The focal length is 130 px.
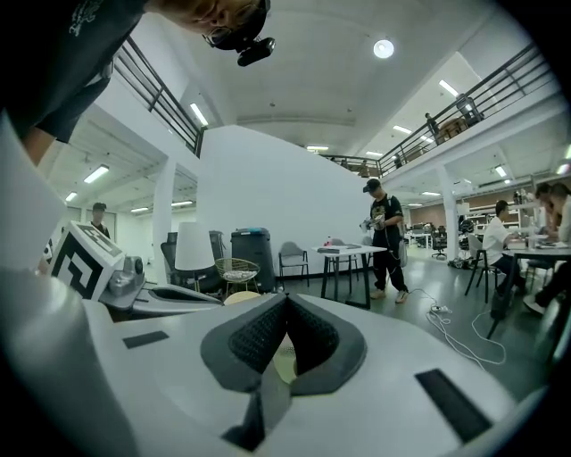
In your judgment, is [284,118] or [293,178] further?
[284,118]

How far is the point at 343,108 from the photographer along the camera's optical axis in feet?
13.425

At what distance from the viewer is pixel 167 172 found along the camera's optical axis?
1.632 m

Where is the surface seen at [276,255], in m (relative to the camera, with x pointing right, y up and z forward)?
(-0.217, -0.541, 2.518)

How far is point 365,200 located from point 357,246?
5.718 feet

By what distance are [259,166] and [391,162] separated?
192.79 inches

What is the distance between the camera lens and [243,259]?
179.0cm

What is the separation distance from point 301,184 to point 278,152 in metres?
0.842

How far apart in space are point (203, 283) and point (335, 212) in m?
2.522

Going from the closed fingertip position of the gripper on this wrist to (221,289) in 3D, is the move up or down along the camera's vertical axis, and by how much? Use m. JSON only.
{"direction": "down", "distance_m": 0.684}

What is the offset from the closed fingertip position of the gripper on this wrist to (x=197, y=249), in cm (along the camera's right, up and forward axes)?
(-31.1, -2.6, 31.6)

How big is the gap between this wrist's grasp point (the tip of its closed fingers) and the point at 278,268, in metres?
2.509

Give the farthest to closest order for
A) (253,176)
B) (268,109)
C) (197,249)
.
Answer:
(268,109)
(253,176)
(197,249)

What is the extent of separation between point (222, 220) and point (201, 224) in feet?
7.332

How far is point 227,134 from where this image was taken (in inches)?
100.53

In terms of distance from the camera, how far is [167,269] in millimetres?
1546

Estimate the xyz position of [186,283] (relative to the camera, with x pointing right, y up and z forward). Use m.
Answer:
(-1.169, -0.647, 1.270)

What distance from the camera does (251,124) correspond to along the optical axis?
4873mm

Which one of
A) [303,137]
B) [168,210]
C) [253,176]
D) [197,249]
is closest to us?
[197,249]

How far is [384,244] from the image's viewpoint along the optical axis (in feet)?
4.931

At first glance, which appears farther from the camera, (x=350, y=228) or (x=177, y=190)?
(x=177, y=190)

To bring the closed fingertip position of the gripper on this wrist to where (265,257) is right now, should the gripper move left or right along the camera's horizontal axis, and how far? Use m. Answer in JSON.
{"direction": "left", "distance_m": 0.303}

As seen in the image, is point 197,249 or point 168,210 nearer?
point 197,249

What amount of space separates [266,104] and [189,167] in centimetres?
407.1

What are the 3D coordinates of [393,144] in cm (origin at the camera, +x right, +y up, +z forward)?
(535.5, 423.0, 515.4)

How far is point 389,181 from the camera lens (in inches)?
147.46

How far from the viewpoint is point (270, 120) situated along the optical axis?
4750mm
